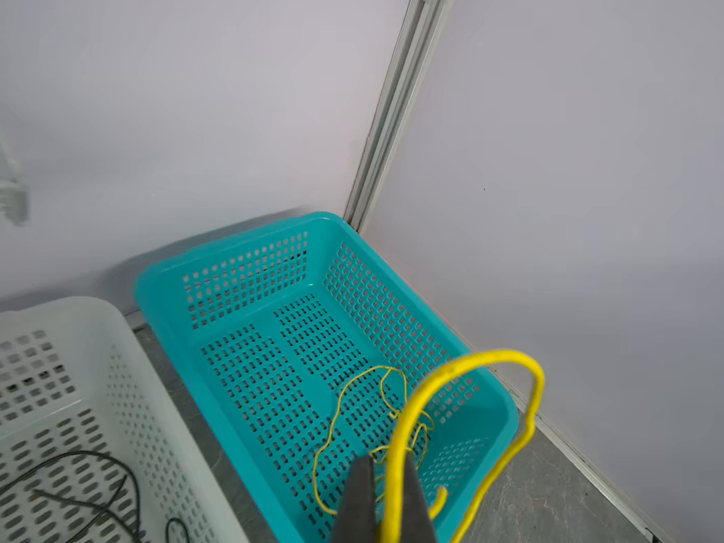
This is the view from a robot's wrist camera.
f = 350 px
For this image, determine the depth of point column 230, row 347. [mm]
Point column 230, row 347 sits about 427 millimetres away.
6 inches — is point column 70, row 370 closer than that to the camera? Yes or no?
no
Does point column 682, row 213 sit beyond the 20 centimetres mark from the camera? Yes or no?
yes
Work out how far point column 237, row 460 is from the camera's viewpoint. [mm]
Close to 259 millimetres.
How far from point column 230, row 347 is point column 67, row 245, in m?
Around 0.184 metres.
